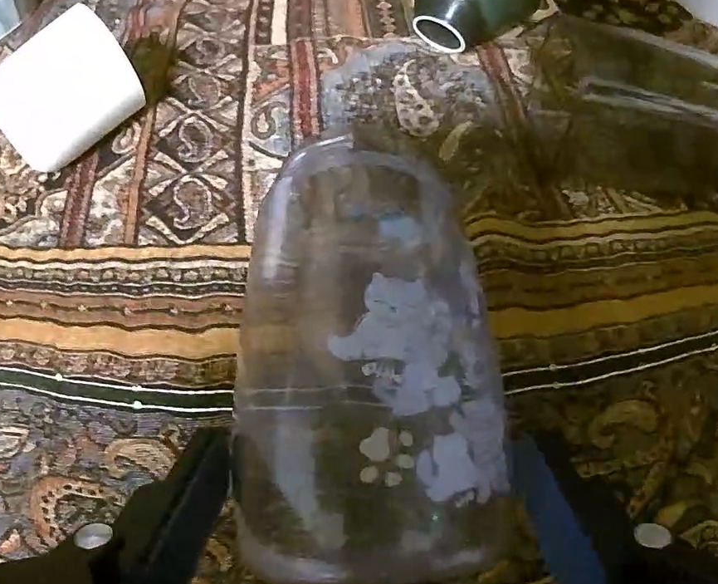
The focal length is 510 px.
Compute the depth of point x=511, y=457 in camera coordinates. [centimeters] 10.6 centimeters.
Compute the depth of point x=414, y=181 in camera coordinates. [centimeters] 13.4 centimeters.
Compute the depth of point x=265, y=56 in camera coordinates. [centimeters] 26.0 centimeters.
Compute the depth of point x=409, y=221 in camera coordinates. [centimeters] 12.6 centimeters.
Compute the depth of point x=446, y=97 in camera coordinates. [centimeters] 23.7 centimeters.
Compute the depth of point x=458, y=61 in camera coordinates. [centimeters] 25.3 centimeters.
